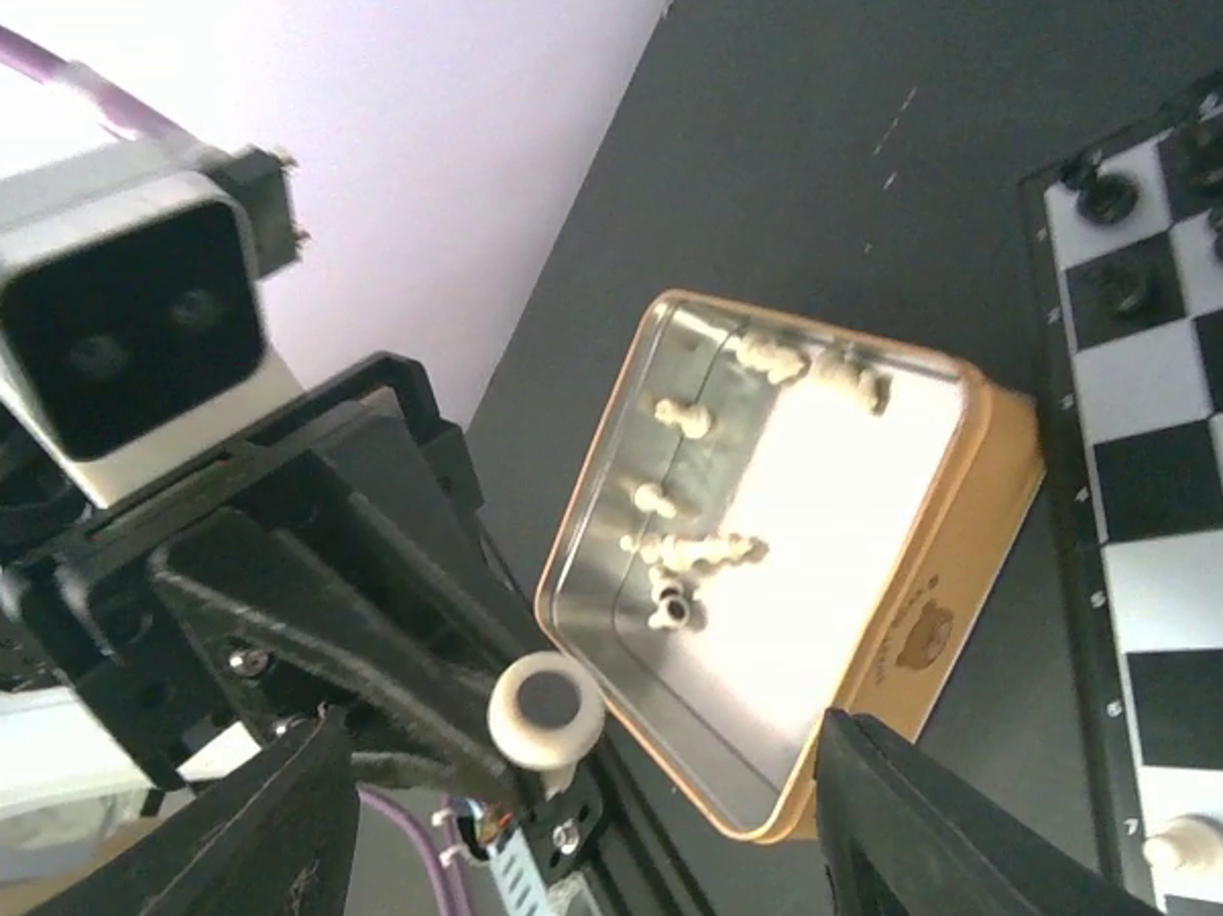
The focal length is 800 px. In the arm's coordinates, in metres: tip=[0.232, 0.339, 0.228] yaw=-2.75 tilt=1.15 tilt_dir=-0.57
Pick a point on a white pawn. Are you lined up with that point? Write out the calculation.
White pawn: pixel (690, 420)
Spot straight below the gripper: (1207, 783)
Offset right in the image ~ -0.174 m
Offset up in the image ~ 0.176 m
Image right, in the arm's axes = (cos(yaw), sin(yaw)) = (cos(-2.75), sin(-2.75)) = (-0.924, -0.382)
Image up, in the arm's axes = (-sin(yaw), cos(yaw)) = (0.382, -0.924)
Move = offset right * image right + offset up * image up = -0.174 * (-0.924, -0.382) + 0.176 * (0.382, -0.924) = (0.228, -0.096) m
Target = tip + move = (0.232, 0.339) + (0.228, -0.096) = (0.460, 0.243) m
Length of the move = sqrt(0.228**2 + (-0.096)**2) = 0.247 m
Lined up (within 0.02 m)? 0.247 >= 0.02, so no
